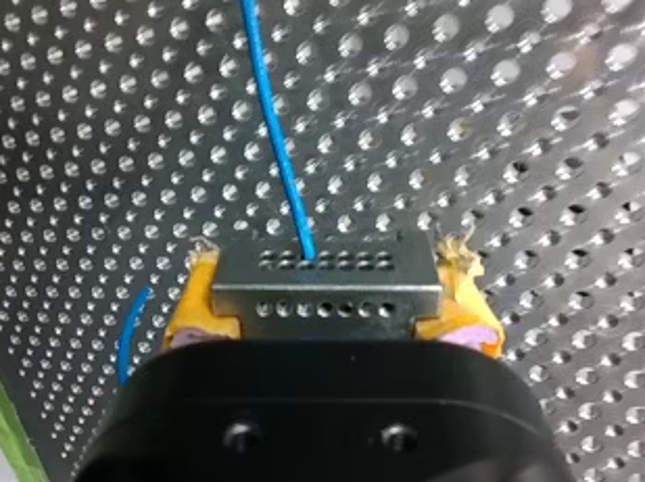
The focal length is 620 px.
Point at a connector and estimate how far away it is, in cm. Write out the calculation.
Pixel: (324, 268)
Edges: (213, 284), (439, 284)
Span in pixels = 439 - 213 = 226 px
Real span ~ 4.2 cm
Depth = focal length * real span / span in pixels = 620 * 4.2 / 226 = 11.5 cm
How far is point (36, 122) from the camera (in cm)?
34.8
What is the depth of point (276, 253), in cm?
12.4
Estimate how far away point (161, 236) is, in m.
0.351
